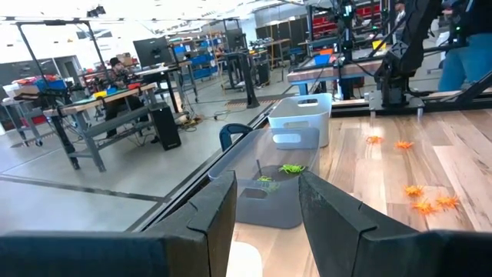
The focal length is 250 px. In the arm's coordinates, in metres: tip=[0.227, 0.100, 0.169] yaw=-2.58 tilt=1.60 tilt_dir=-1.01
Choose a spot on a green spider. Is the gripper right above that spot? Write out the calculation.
Green spider: at (290, 168)
Spot straight below the gripper: below the picture
Error right in the picture ~ 0.037 m
Error up in the picture ~ 0.346 m
Picture right, in the arm's axes = (cos(yaw), sin(yaw)) = (cos(-2.58), sin(-2.58)) = (-0.846, -0.533)
Picture up, in the arm's axes = (-sin(yaw), cos(yaw)) = (0.533, -0.846)
Move = error right * picture right + error up * picture up = 0.037 * (-0.846, -0.533) + 0.346 * (0.533, -0.846) = (0.153, -0.312) m
Target = tip + move = (0.227, 0.100) + (0.153, -0.312) = (0.380, -0.212) m
Length of the move = sqrt(0.153**2 + (-0.312)**2) = 0.347 m
Lined up (within 0.02 m)? 0.347 >= 0.02, so no
